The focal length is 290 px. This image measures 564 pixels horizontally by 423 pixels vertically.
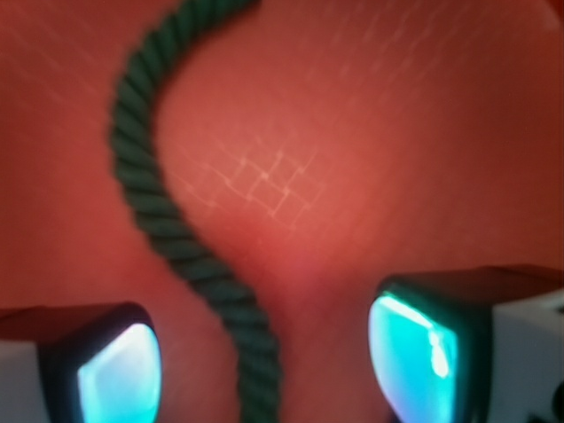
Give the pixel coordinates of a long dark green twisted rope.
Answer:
(168, 224)

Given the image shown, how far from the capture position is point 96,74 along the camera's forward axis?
3.50 inches

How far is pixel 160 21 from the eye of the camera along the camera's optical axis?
9.0 centimetres

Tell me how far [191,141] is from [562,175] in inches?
5.67

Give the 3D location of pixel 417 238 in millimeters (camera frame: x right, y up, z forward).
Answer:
(46, -9, 101)

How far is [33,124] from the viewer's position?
86 mm

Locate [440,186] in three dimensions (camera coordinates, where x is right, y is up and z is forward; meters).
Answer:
(0.055, 0.009, 0.103)

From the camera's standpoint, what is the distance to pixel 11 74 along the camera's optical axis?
85 millimetres

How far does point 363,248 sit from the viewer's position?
98mm

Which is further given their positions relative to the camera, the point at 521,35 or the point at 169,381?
the point at 521,35

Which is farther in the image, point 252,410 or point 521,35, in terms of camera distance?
point 521,35

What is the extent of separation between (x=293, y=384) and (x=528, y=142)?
0.125m

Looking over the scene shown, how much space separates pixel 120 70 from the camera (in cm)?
9.0

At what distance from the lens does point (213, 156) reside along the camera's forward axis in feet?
0.304

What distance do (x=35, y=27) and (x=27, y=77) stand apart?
0.019 m

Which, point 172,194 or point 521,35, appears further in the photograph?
point 521,35

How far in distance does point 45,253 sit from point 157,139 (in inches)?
1.99

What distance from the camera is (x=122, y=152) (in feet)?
0.283
